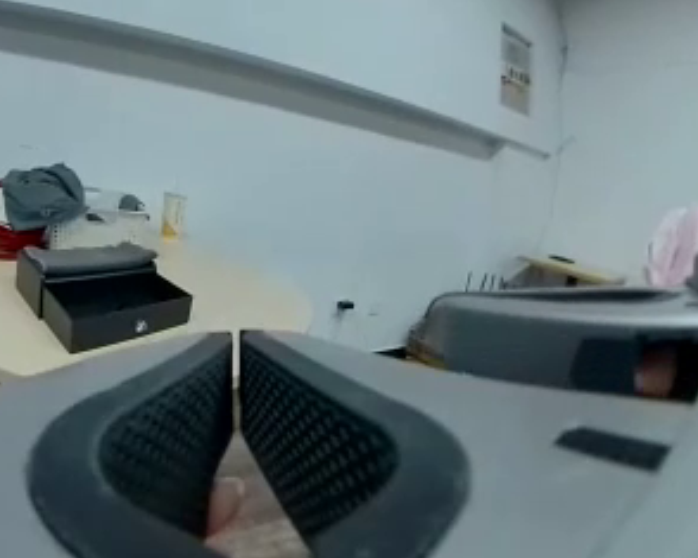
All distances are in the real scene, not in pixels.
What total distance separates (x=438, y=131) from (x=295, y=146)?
3.057 feet

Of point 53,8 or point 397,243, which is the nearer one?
point 53,8

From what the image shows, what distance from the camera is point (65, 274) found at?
0.485 metres

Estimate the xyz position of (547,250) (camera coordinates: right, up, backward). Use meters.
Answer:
(1.533, 0.144, -2.842)

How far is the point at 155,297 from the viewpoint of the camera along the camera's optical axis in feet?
2.145

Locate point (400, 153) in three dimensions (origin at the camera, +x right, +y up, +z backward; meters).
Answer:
(0.288, 0.634, -1.844)

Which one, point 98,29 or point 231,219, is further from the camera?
point 231,219

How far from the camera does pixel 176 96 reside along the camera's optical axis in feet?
3.617

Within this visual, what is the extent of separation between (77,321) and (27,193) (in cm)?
40.8

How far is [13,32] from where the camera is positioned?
2.135 feet

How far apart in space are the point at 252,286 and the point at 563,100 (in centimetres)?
295.0

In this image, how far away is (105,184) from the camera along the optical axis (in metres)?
1.067

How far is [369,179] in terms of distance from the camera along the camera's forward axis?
1.772 m

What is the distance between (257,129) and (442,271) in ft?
4.873

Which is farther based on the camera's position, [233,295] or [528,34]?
[528,34]

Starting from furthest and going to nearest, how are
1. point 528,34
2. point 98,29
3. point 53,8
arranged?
point 528,34 > point 98,29 > point 53,8

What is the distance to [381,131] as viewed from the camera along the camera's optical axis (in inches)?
68.12

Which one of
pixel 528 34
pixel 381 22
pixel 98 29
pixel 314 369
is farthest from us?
pixel 528 34

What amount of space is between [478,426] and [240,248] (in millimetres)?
1501

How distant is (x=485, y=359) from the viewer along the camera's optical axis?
0.133m

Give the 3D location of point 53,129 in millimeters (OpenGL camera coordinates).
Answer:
(-1013, 463, -881)

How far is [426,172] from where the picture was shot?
2.000 metres

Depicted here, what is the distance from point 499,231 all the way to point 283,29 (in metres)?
2.067
